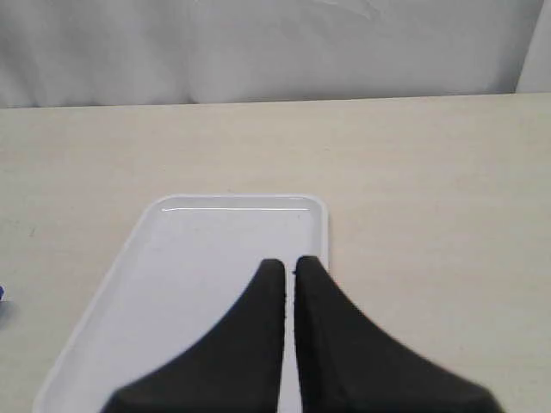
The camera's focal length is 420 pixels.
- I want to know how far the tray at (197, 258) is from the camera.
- About 0.397 m from the camera.
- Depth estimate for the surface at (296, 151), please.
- Close to 0.541 m.
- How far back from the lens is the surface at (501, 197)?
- Estimated at 0.435 m.
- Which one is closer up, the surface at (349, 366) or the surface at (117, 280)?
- The surface at (349, 366) is the nearer one.
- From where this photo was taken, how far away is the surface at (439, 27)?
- 0.594 m, roughly.
